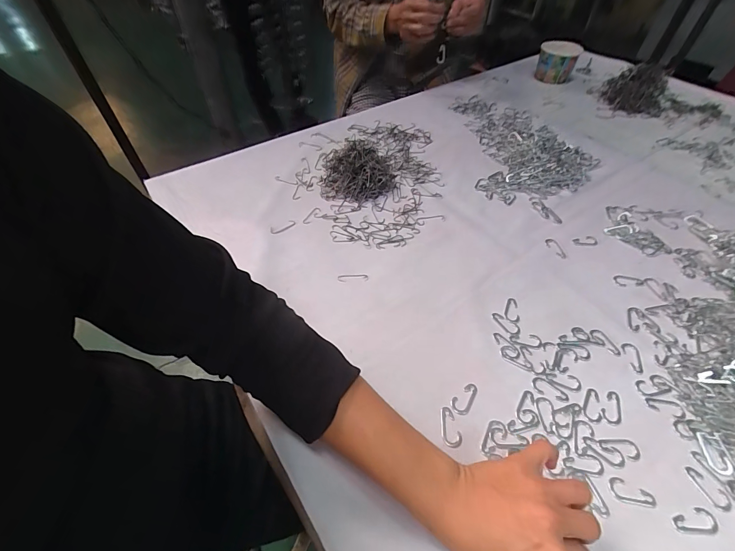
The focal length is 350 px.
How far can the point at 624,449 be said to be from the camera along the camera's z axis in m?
0.33

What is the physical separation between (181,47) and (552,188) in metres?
2.64

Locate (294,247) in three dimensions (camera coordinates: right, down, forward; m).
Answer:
(-0.103, -0.039, 0.489)

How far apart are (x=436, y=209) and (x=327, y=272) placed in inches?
8.23

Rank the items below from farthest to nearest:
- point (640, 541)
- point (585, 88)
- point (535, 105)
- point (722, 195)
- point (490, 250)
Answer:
1. point (585, 88)
2. point (535, 105)
3. point (722, 195)
4. point (490, 250)
5. point (640, 541)

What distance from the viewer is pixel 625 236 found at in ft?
1.67

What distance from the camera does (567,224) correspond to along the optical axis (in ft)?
1.72

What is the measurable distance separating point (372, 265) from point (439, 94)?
54.2cm

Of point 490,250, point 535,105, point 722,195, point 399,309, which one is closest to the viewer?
point 399,309

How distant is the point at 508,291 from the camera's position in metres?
0.44

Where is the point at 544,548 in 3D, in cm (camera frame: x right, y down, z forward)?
(11.6, 17.8, 22.6)

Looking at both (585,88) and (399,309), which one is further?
(585,88)

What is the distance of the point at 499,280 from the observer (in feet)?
1.49

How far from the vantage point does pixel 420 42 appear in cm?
75.2

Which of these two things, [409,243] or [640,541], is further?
[409,243]

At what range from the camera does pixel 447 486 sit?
24.9 cm

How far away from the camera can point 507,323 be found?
1.371 feet

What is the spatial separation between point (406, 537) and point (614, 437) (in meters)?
0.22

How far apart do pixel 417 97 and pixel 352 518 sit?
0.80 meters

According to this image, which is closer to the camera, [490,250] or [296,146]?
[490,250]

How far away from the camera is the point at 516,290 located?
445mm

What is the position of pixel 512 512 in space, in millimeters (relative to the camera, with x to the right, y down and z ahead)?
(100, 164, 239)

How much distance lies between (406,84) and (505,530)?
100.7 cm
